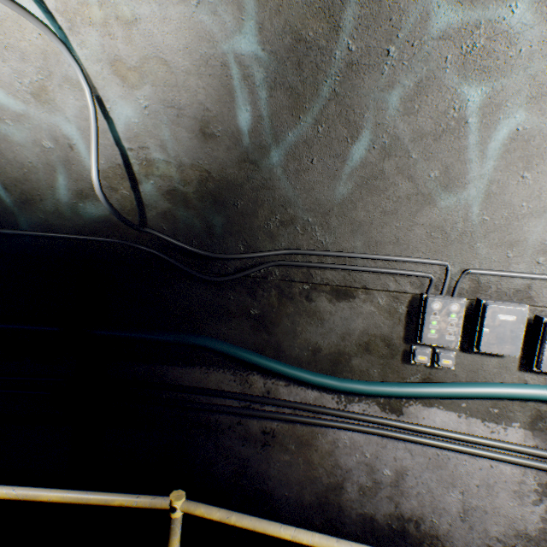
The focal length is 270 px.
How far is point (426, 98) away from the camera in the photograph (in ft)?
5.22

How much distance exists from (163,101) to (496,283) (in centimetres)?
273

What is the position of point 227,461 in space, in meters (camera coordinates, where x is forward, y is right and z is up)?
(2.60, -0.43, -1.78)

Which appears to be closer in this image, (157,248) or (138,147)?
(138,147)

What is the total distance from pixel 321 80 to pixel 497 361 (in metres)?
2.44

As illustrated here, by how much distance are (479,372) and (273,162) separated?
2.33m

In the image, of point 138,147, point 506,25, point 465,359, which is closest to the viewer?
point 506,25

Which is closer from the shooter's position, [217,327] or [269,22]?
[269,22]

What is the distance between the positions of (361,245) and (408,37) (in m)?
1.28

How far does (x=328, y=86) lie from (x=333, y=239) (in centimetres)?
105

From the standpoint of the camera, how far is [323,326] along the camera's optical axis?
2.45 meters

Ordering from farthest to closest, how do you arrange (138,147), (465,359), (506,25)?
(465,359) > (138,147) > (506,25)

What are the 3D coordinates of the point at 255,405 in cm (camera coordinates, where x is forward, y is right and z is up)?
(259, -17, -125)

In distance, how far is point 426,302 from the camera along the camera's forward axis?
7.00 ft

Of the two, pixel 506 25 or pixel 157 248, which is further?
pixel 157 248

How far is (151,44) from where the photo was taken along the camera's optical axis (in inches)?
61.9

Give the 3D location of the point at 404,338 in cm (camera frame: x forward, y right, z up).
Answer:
(233, 112, -55)

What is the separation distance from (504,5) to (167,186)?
85.9 inches

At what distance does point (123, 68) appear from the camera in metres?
1.67

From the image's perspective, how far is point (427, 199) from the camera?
1.97m

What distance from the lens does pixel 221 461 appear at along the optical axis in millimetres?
2600

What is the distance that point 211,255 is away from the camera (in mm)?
2254

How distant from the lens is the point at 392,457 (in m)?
2.38
